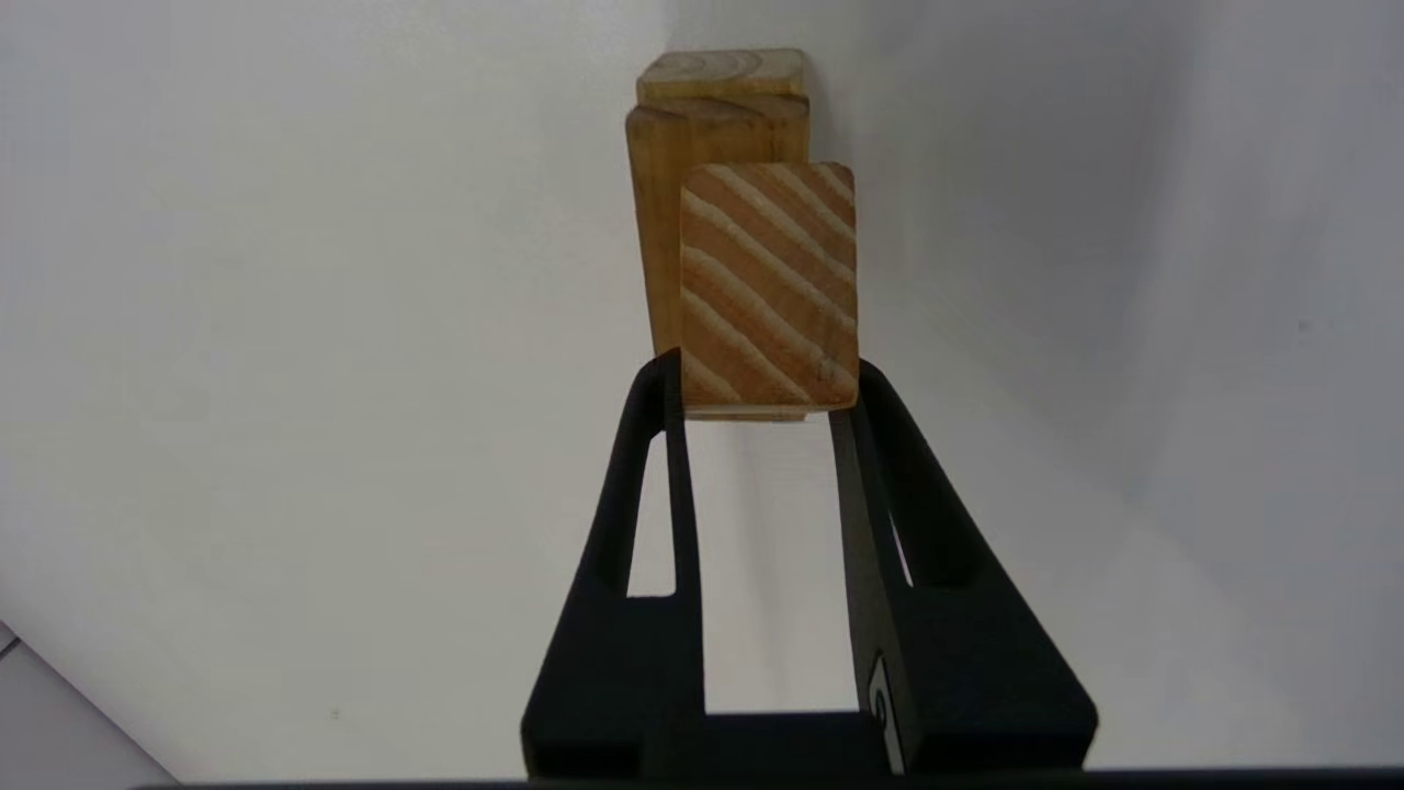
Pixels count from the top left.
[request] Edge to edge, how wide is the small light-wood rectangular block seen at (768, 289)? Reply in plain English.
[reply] 24mm, roughly.
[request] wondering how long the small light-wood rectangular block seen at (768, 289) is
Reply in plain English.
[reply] Roughly 34mm at its longest.
